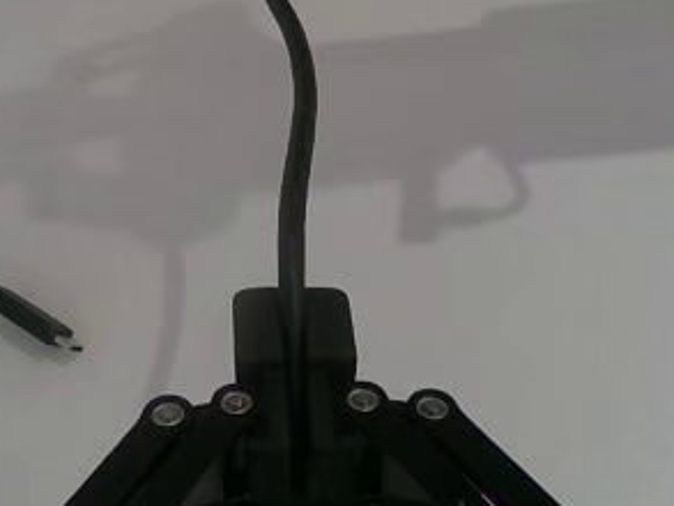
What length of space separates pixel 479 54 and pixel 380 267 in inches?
3.99

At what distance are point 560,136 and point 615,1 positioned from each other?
72mm

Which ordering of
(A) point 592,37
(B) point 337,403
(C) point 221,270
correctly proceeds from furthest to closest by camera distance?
1. (A) point 592,37
2. (C) point 221,270
3. (B) point 337,403

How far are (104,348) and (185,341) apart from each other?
0.025 m

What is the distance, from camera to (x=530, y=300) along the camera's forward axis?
0.903ft

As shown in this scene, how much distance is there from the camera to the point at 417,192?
30.1 centimetres

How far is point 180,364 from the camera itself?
0.278 meters

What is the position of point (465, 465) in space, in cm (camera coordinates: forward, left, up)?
(14.0, -1.9, -3.2)

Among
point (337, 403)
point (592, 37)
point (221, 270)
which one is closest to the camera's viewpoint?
point (337, 403)

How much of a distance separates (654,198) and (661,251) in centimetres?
2.0

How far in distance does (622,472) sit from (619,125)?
122mm

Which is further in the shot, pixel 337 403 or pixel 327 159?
pixel 327 159

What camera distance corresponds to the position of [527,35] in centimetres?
34.0

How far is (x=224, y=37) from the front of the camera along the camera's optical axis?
0.361 m

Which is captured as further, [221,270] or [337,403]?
[221,270]

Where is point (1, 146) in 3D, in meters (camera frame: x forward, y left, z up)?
(0.326, 0.125, 0.040)

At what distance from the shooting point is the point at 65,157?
0.324 meters

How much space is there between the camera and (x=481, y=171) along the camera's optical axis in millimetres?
304

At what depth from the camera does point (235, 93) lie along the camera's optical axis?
344mm

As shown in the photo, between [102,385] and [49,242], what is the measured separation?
59mm

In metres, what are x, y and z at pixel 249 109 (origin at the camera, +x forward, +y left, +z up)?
(0.339, 0.033, 0.054)

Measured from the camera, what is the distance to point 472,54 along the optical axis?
33.6 cm
